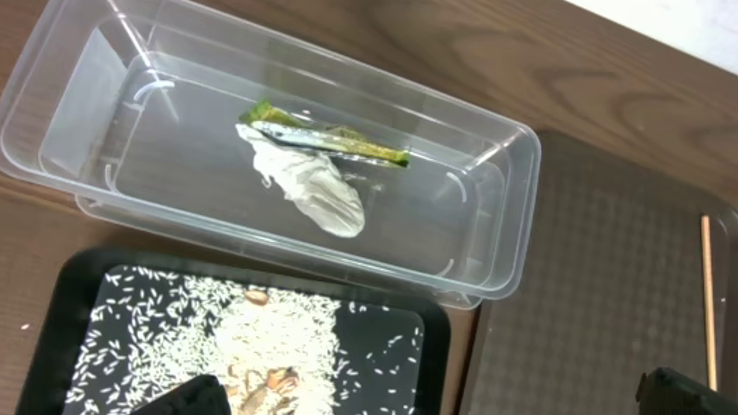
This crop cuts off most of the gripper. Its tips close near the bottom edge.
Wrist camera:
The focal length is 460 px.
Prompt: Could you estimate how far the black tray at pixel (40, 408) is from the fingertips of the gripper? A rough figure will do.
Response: Approx. 337 mm.

